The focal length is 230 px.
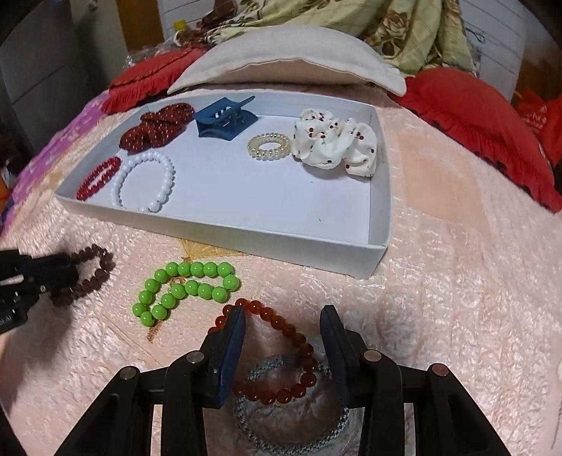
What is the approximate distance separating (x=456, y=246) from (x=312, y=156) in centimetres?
13.5

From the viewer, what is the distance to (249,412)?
0.290 ft

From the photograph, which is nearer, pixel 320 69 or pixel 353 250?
pixel 353 250

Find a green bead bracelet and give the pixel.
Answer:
(186, 287)

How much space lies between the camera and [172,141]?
9.78 inches

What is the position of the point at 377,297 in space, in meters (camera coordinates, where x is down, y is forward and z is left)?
(0.040, 0.125, -0.058)

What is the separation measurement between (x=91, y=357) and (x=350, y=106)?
341 mm

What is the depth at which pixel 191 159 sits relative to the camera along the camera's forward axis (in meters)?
0.22

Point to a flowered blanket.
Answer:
(351,13)

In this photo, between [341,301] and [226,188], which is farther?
[226,188]

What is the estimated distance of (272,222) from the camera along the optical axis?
161mm

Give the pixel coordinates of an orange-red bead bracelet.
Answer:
(276, 358)

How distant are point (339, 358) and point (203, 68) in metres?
0.47

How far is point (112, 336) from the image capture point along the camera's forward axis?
11.1 centimetres

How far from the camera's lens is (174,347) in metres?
0.11

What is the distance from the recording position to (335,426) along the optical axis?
8.1 centimetres

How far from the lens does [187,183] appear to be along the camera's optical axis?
194 millimetres

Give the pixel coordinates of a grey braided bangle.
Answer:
(290, 430)

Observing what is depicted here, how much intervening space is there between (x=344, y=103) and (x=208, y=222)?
0.706ft

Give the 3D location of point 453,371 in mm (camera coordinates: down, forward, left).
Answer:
(82, 90, -105)

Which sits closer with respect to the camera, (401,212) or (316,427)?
(316,427)
